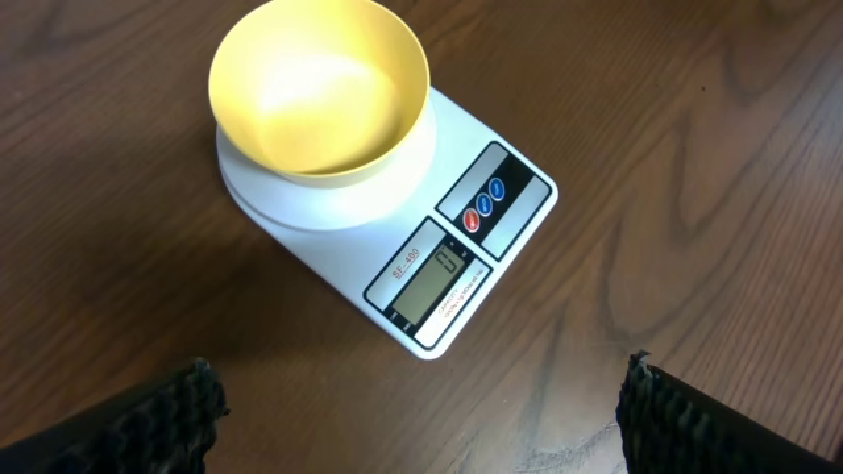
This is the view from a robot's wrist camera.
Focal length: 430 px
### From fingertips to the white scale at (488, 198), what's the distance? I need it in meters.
0.209 meters.

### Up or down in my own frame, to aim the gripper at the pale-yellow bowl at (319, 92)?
Up.

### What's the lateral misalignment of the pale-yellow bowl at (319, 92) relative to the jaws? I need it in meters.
Left 0.069 meters.

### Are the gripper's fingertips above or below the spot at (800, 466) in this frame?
Above.

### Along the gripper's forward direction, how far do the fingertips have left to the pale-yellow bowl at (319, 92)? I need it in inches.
8.8 inches.

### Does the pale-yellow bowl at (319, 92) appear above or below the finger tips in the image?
Above.

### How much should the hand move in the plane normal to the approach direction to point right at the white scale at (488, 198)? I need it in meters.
Right 0.043 meters and down 0.032 meters.

